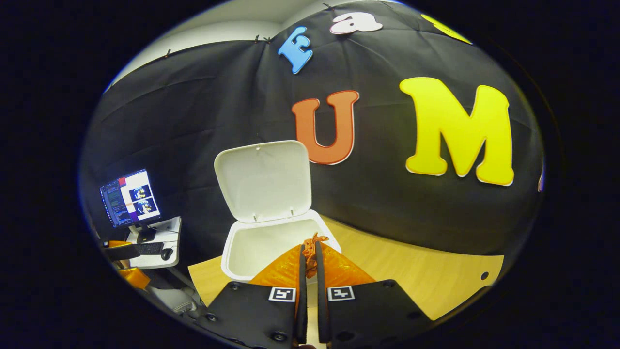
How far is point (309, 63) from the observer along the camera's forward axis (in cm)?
47.1

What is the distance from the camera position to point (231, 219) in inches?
35.90

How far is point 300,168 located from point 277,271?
26.6cm

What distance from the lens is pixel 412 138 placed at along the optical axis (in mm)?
353

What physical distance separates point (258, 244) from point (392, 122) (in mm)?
534

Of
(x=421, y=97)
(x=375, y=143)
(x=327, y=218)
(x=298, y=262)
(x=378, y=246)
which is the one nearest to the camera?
(x=298, y=262)

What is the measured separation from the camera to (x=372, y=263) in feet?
1.49

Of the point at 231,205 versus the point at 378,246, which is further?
the point at 378,246

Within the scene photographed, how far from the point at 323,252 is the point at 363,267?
1.550ft

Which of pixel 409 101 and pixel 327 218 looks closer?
pixel 409 101

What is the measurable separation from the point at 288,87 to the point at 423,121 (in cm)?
61.1

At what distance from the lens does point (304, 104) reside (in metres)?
0.58

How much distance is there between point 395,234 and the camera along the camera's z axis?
49.8cm

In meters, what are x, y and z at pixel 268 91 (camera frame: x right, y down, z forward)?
(-0.233, -0.541, 0.697)

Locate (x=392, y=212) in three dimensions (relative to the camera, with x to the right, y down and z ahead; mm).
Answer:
(280, 128, 468)

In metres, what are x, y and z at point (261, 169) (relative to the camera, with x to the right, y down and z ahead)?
(-0.103, -0.023, 0.311)

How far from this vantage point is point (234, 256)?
24.2 cm

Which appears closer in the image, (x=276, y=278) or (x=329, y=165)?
(x=276, y=278)

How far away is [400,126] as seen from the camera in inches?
14.31

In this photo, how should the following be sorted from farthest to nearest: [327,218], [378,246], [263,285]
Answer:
[327,218], [378,246], [263,285]

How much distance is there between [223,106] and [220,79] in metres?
0.24

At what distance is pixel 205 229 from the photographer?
33.82 inches

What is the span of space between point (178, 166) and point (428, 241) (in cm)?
141.7
